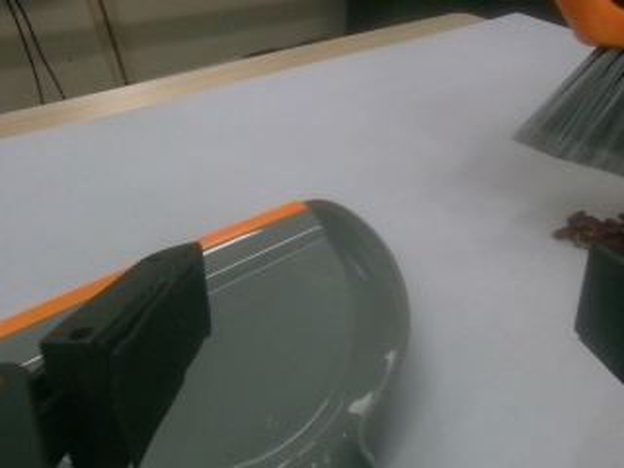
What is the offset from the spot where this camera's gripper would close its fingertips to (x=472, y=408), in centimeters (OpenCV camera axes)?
(4.8, 6.6, 6.1)

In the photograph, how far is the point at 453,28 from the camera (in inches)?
23.89

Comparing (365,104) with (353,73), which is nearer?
(365,104)

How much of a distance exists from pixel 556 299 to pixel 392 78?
0.291 m

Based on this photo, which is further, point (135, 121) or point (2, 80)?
point (2, 80)

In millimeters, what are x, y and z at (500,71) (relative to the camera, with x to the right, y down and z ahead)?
(208, -179, 447)

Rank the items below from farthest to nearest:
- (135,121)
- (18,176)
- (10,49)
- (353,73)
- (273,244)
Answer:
(10,49) → (353,73) → (135,121) → (18,176) → (273,244)

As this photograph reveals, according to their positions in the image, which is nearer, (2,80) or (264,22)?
(2,80)

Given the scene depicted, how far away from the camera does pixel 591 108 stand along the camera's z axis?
20.6 centimetres

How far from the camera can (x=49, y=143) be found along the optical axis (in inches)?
13.18

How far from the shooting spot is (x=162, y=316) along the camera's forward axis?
0.073 meters

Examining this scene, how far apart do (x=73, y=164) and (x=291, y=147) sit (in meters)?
0.154

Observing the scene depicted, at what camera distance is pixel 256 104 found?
0.382m

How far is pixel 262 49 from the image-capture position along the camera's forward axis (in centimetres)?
163.7

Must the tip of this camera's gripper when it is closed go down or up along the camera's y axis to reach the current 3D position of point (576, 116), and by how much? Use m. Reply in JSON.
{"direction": "up", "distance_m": 0.070}

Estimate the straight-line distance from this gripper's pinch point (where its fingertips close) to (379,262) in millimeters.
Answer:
101

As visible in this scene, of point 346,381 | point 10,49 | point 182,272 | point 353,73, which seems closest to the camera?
point 182,272

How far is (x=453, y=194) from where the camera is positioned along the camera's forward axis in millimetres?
283

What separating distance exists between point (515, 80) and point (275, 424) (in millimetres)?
417

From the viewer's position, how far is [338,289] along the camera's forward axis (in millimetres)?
220

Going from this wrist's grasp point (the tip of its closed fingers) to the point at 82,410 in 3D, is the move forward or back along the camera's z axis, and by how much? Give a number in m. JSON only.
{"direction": "back", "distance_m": 0.051}

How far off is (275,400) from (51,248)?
162mm

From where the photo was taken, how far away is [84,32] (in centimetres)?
126.2

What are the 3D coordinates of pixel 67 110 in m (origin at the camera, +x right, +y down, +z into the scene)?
(-0.228, -0.116, 0.418)

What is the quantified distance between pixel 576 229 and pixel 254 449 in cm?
22.6

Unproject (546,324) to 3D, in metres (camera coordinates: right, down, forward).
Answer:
(0.118, 0.046, 0.202)

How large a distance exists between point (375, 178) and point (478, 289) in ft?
0.371
